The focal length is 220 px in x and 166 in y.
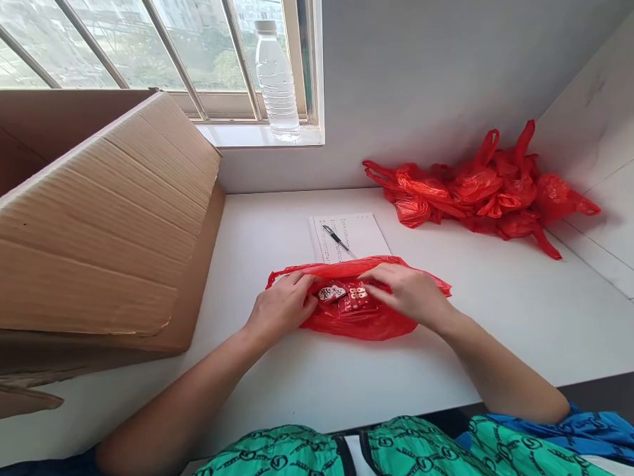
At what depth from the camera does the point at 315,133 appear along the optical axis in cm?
54.1

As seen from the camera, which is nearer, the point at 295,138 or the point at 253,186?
the point at 295,138

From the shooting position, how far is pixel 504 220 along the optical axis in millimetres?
463

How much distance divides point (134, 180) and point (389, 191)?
49.9 cm

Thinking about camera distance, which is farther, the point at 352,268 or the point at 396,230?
the point at 396,230

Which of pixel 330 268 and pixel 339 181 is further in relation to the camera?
pixel 339 181

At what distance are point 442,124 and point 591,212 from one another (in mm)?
422

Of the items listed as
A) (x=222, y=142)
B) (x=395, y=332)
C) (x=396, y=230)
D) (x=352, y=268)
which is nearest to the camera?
(x=395, y=332)

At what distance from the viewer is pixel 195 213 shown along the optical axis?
34.2 centimetres

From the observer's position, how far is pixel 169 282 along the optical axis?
268 mm

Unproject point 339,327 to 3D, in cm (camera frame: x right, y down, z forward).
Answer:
(3.5, 17.7, 33.7)

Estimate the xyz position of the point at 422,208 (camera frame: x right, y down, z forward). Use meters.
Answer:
(0.242, -0.091, 0.483)

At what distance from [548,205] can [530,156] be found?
196 millimetres

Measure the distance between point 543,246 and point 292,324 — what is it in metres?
0.584

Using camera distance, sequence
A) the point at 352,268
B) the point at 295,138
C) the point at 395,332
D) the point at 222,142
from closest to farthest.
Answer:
the point at 395,332
the point at 352,268
the point at 295,138
the point at 222,142

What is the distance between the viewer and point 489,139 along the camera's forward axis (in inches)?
16.98

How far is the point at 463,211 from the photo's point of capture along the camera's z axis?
47.1 cm

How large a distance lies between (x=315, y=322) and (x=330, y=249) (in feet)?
0.604

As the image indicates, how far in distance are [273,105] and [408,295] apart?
51.7cm

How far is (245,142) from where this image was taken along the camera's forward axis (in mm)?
639

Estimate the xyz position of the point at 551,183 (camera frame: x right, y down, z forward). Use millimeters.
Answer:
(485, -150, 399)

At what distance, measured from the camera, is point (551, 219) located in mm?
425

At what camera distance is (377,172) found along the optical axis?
537mm
